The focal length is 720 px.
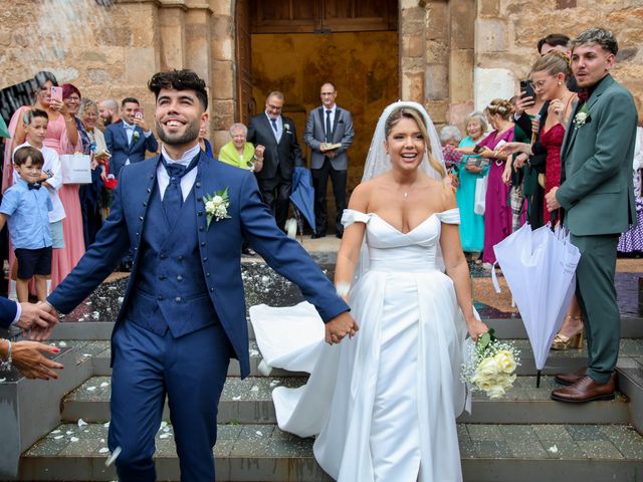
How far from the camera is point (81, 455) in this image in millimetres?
4082

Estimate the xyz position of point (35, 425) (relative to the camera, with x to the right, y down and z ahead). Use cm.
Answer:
(-167, 108, 423)

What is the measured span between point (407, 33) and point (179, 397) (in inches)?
332

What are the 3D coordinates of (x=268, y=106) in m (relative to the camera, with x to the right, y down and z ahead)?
(-0.76, -1.94, 10.45)

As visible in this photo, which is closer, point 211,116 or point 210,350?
point 210,350

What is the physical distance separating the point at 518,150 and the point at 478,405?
2068mm

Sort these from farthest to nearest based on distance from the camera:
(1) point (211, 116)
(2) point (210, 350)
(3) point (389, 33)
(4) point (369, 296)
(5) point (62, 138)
(3) point (389, 33)
(1) point (211, 116)
(5) point (62, 138)
(4) point (369, 296)
(2) point (210, 350)

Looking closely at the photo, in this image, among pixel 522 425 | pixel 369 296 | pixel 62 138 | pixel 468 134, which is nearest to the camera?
pixel 369 296

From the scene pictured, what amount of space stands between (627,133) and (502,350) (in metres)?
1.56

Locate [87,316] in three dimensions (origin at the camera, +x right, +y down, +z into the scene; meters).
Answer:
(-1.91, 0.62, 5.93)

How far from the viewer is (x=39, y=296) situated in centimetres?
635

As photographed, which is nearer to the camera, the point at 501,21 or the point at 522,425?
the point at 522,425

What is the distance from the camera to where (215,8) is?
34.6ft

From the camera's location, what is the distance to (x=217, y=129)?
10.7 meters

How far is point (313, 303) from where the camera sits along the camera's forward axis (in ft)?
10.2

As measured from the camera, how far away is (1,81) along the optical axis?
10.0 meters

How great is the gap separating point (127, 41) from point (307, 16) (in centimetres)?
333

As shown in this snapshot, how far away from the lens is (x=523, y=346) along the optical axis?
5.20 metres

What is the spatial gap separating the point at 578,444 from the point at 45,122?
5146 mm

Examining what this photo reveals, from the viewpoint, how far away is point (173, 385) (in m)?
3.01

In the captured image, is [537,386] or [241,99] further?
[241,99]

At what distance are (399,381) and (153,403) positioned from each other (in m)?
1.20

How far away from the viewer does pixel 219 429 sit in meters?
4.43
